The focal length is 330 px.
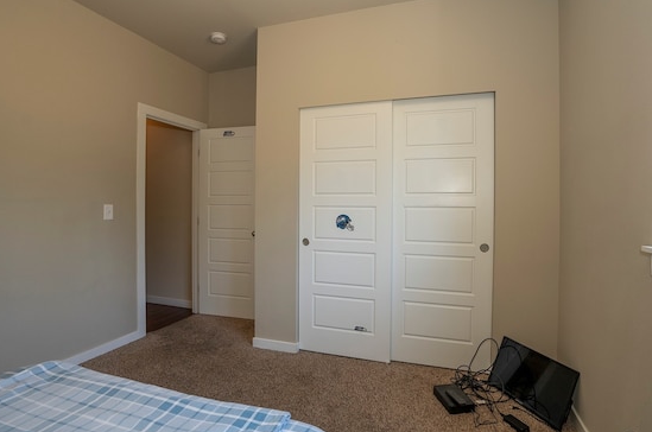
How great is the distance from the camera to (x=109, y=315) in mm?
2864

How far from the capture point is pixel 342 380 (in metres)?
2.34

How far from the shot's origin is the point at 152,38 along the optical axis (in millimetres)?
3104

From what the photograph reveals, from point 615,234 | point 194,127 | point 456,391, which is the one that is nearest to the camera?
point 615,234

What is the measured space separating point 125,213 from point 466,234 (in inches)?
114

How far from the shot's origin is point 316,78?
274cm

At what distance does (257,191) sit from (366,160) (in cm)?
100

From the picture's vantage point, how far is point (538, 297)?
7.47ft

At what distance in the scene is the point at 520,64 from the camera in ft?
7.44

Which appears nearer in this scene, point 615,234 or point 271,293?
point 615,234

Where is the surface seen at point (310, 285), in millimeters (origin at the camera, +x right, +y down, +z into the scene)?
(-130, 593, 2829)

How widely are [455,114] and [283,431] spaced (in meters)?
2.32

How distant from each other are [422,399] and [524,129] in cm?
193

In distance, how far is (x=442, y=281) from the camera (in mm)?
2515

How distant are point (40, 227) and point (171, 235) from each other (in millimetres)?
1751

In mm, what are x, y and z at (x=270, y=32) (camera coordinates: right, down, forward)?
(-488, -1613, 2869)

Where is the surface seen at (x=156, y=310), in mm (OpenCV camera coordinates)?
(-2021, 1122, 3961)

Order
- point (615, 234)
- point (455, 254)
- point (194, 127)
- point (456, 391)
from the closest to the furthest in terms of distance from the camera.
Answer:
1. point (615, 234)
2. point (456, 391)
3. point (455, 254)
4. point (194, 127)

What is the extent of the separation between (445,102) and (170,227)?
3414 mm

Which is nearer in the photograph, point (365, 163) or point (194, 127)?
point (365, 163)

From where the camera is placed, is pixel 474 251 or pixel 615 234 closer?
pixel 615 234

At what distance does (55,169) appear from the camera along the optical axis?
2.43 meters

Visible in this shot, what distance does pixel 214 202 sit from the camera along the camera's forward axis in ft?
12.2
